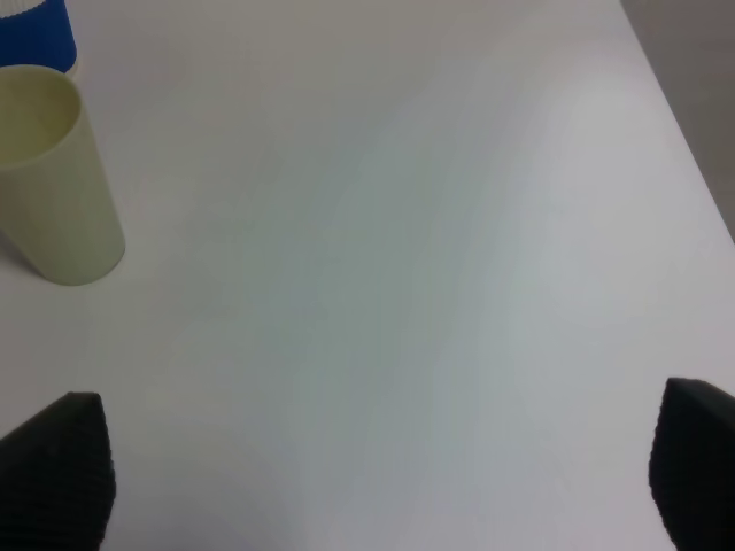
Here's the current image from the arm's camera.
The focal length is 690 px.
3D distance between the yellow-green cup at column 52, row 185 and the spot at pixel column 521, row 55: 37.1 centimeters
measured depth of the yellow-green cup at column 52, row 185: 32.7 centimeters
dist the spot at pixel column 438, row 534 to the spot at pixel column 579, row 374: 11.8 centimeters
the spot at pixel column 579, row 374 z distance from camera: 37.2 centimeters
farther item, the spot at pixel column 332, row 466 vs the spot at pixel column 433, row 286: the spot at pixel column 433, row 286
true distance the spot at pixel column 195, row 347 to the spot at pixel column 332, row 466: 10.1 centimeters
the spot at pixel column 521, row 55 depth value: 54.6 centimeters
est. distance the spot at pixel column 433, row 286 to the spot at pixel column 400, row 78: 19.6 centimeters
